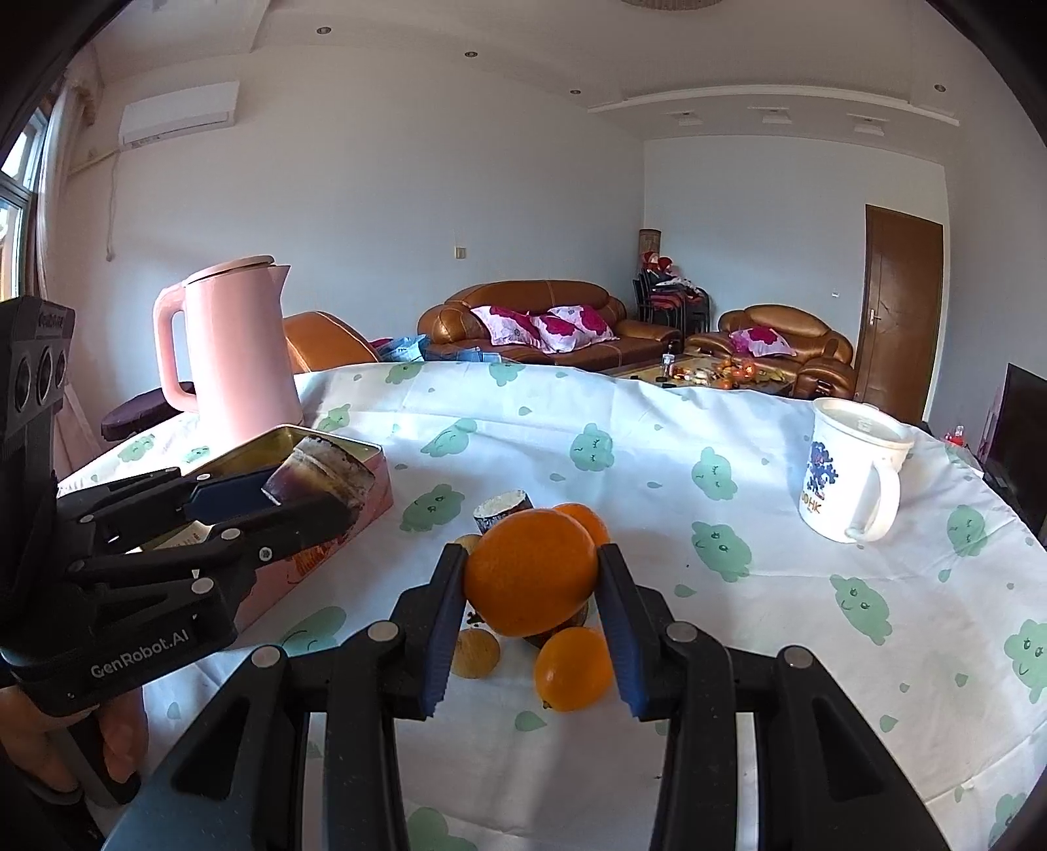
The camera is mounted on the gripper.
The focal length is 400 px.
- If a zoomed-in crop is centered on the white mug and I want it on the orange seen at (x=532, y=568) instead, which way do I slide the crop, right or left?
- Left
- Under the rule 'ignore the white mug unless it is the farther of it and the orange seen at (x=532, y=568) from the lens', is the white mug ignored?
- No
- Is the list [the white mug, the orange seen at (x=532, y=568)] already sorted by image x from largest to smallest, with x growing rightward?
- Yes
